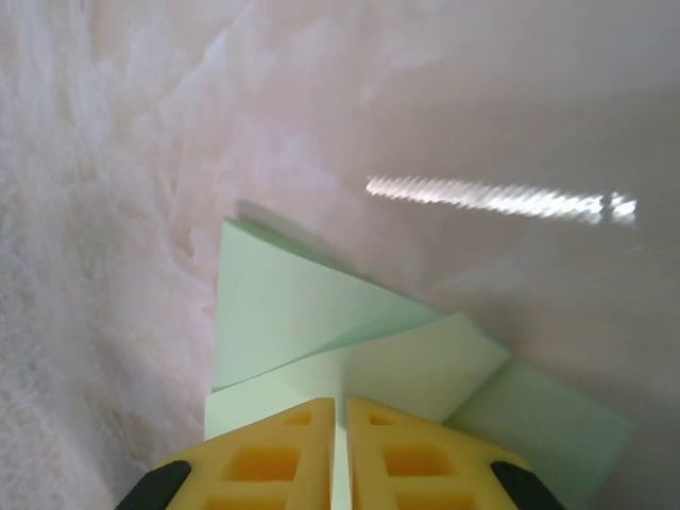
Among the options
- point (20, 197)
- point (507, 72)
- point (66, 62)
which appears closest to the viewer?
point (507, 72)

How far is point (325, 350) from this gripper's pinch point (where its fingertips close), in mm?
15

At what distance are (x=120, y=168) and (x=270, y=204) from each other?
0.080 metres

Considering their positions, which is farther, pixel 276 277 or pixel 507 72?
pixel 276 277

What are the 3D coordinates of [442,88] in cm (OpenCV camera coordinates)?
(1.7, -2.9, 7.0)

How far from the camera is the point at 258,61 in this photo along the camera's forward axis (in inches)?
3.81

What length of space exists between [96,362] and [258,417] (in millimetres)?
123

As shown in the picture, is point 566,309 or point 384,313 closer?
point 566,309

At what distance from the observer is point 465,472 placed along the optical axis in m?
0.061

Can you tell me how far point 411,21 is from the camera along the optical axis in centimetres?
7.2

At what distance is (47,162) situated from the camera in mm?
195

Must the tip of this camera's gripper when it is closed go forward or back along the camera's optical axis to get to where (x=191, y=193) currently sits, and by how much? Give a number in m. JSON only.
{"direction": "forward", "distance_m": 0.030}

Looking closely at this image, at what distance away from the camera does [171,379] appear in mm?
152

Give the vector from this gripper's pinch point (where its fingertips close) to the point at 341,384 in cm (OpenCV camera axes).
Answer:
(0.0, -0.7, 0.2)

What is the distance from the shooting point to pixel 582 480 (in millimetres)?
67

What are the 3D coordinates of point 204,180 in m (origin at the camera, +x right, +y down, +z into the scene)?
(-0.038, -0.023, 0.118)

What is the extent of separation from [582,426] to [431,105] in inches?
2.28

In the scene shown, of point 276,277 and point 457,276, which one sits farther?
point 276,277

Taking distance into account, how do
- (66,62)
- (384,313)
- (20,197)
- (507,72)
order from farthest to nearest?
1. (20,197)
2. (66,62)
3. (384,313)
4. (507,72)

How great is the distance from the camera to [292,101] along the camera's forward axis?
0.092 metres

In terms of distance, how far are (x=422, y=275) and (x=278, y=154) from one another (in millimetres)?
45

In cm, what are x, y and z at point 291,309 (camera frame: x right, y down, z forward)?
(-1.2, 1.2, 10.2)

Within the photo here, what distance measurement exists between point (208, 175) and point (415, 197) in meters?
0.065

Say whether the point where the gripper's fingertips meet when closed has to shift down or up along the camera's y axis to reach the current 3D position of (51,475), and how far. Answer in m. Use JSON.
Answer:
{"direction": "down", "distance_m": 0.117}

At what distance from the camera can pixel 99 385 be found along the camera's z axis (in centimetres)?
20.1

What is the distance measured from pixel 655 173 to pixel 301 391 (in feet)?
0.277

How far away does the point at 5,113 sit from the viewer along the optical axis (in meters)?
0.221
